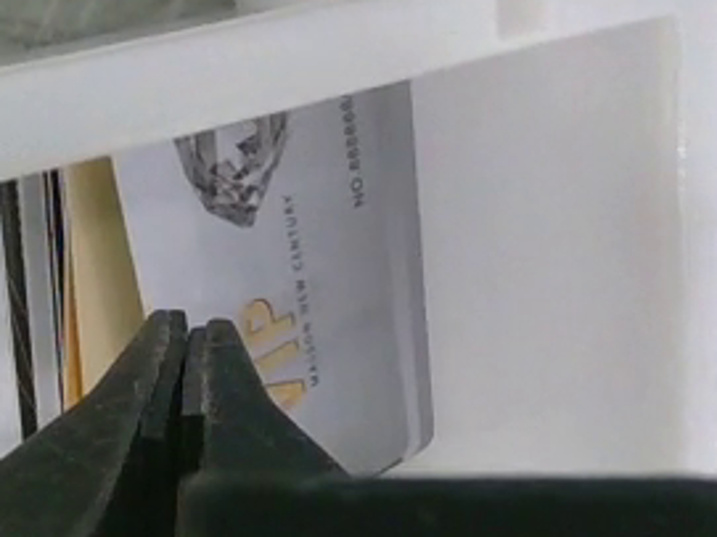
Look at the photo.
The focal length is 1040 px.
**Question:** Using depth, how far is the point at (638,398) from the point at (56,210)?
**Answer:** 96 mm

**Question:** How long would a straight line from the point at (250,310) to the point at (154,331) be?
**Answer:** 47 mm

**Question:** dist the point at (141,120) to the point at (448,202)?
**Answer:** 92 mm

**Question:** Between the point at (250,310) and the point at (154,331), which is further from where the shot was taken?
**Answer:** the point at (250,310)

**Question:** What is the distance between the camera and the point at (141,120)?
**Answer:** 108 mm

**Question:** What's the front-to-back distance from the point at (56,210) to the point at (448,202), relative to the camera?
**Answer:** 26 mm

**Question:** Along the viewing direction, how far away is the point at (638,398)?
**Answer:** 168 mm

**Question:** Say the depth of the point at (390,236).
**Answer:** 196 mm

